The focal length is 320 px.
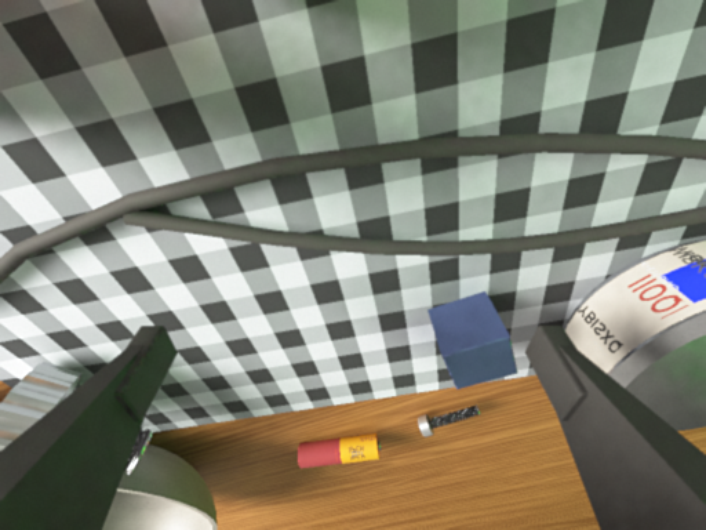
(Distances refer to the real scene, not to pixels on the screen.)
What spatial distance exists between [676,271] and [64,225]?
206 millimetres

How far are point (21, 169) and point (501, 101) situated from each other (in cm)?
14.1

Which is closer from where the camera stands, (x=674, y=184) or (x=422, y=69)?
(x=422, y=69)

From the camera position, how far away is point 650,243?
0.12m

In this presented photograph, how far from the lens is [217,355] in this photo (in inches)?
5.99

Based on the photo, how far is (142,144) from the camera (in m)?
0.09

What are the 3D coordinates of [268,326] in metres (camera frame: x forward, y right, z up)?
(0.142, -0.037, -0.027)

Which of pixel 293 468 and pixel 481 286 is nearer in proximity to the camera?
pixel 481 286

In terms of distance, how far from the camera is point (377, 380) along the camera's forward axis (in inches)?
6.68

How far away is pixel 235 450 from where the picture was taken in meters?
0.21

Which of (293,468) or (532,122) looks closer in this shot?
(532,122)

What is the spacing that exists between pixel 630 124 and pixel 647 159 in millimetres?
15

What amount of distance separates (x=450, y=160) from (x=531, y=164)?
0.086ft

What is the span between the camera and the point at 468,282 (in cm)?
13.1

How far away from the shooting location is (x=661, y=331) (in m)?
0.11

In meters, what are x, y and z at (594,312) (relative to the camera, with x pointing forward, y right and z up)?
(0.128, 0.096, -0.019)

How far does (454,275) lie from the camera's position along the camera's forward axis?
0.13m
